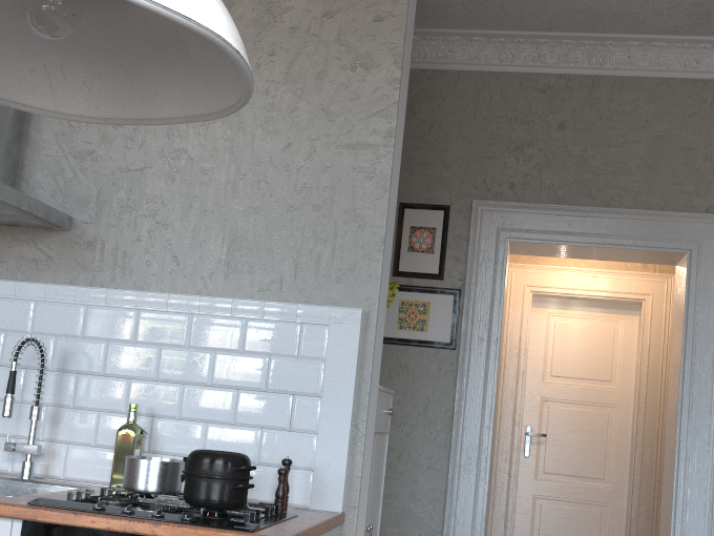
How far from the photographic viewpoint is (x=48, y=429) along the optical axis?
3154 millimetres

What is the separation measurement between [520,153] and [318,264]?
230 cm

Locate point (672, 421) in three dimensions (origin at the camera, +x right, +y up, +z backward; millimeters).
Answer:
(1672, -815, -4876)

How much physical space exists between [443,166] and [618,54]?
3.66ft

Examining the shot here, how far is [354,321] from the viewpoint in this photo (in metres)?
3.04

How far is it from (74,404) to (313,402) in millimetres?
834

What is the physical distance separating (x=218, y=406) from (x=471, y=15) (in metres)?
2.78

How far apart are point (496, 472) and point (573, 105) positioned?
276 cm

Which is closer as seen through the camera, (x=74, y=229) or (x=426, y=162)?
(x=74, y=229)

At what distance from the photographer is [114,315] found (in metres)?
3.19

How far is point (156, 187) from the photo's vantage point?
10.8 feet

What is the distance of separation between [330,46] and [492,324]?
7.08 ft

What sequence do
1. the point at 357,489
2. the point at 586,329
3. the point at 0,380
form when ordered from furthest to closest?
the point at 586,329
the point at 0,380
the point at 357,489

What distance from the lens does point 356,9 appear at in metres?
3.28

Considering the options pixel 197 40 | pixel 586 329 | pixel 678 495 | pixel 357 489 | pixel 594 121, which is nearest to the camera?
pixel 197 40

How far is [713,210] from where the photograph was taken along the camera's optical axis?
4.88 meters

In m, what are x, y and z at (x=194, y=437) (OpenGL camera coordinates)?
(-0.54, -0.56, -3.06)

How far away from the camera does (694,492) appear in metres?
4.63

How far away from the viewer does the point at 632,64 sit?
5078mm

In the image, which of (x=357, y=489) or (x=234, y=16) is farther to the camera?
(x=234, y=16)

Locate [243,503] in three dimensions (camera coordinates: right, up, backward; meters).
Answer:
(-0.30, -0.62, -2.44)

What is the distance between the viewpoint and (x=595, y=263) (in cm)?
672

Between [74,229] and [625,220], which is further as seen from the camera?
[625,220]
